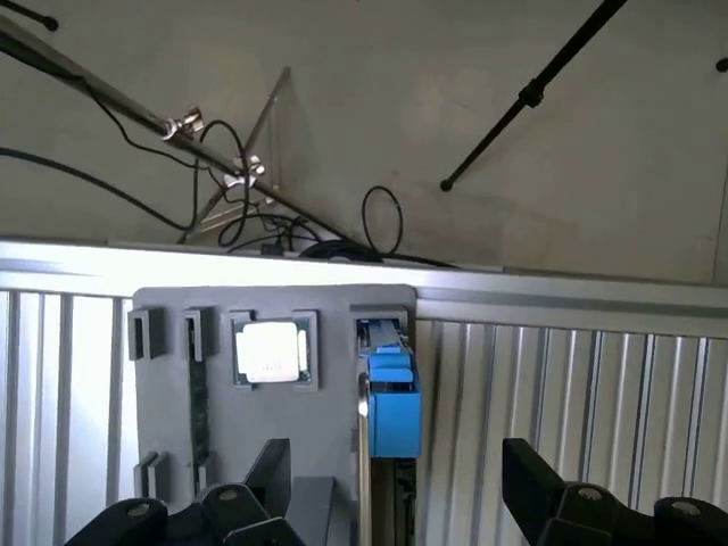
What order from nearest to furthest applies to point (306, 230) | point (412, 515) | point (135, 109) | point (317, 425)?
point (412, 515) < point (317, 425) < point (135, 109) < point (306, 230)

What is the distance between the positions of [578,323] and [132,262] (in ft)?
1.10

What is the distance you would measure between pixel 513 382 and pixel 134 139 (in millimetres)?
1163

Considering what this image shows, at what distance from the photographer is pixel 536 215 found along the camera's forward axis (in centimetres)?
116.2

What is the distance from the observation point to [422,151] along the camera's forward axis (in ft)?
3.80

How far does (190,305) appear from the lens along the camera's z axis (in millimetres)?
325

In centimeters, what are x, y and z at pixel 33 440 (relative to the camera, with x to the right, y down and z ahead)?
(-25.2, 12.4, 33.9)

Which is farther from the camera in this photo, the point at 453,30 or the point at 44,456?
the point at 453,30

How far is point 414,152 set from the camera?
1157mm

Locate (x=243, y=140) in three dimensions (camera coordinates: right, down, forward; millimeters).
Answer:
(-308, -356, 1153)

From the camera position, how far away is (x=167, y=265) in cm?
33.2

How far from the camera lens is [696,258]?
1.16 metres

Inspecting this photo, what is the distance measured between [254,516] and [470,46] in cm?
128.3

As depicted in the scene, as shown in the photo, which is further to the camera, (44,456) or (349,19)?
(349,19)

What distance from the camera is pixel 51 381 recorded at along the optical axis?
1.106 feet

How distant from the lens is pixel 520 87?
3.791ft

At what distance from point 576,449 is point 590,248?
956mm

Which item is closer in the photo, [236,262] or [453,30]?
[236,262]

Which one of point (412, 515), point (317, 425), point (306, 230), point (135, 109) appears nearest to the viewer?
point (412, 515)

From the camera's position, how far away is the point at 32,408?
33.8 cm

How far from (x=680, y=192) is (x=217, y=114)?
4.021 ft

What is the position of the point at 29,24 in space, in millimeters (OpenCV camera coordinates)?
(-862, -655, 1145)

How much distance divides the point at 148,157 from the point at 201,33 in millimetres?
350
